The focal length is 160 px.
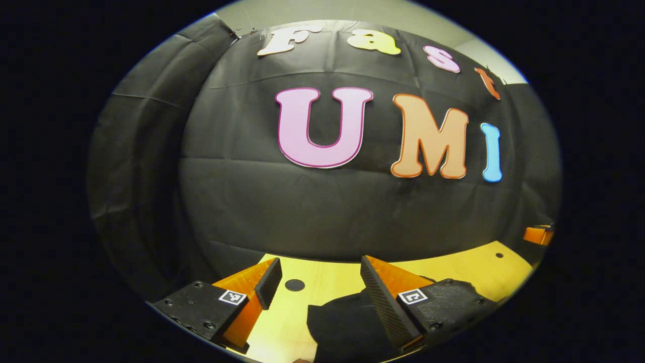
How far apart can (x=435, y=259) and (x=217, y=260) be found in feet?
2.807

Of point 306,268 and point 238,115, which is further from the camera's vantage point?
point 238,115

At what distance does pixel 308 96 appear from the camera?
0.438 m

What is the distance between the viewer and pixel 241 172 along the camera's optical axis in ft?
1.547

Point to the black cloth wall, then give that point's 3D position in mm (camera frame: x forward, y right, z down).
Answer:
(322, 201), at (468, 0, 63)

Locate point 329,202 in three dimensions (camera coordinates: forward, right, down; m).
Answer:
(0.468, 0.020, 0.066)

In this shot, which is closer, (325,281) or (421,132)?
(325,281)

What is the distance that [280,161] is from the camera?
18.48 inches

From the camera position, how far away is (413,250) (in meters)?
0.464

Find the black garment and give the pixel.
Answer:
(342, 327)

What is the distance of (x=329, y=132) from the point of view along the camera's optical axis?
448mm

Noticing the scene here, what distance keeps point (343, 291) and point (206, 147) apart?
0.679m

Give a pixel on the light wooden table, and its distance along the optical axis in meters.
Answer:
[322,282], 0.336 meters

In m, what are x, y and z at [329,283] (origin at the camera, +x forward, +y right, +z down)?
(0.335, 0.018, 0.290)

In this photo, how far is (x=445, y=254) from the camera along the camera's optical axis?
45.8 centimetres

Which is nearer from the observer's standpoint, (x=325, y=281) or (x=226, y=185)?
(x=325, y=281)

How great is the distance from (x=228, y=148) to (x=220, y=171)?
91 millimetres

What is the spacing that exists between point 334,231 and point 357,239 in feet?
0.264

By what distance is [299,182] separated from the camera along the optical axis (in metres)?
0.468

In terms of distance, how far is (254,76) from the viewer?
449 millimetres
